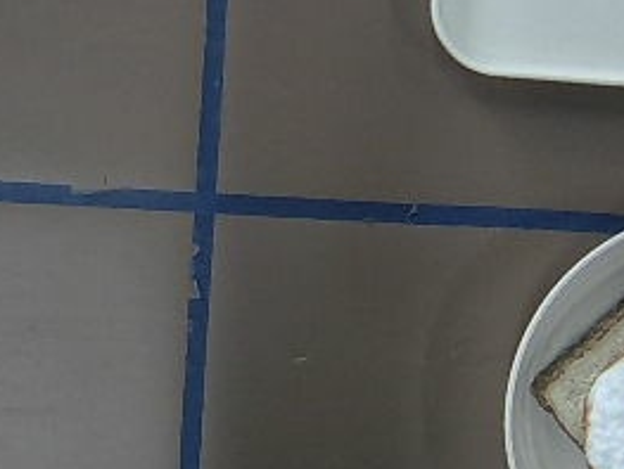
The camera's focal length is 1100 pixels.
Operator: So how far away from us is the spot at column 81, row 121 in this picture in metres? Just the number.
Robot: 0.518
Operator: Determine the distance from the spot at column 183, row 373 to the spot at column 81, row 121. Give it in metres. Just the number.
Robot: 0.131
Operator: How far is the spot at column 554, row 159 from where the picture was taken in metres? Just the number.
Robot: 0.549
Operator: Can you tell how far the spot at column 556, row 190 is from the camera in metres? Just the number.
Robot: 0.550
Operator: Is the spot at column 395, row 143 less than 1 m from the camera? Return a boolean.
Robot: True
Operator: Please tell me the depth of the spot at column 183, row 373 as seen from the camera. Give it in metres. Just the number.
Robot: 0.529
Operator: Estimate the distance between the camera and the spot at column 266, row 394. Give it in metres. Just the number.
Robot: 0.535
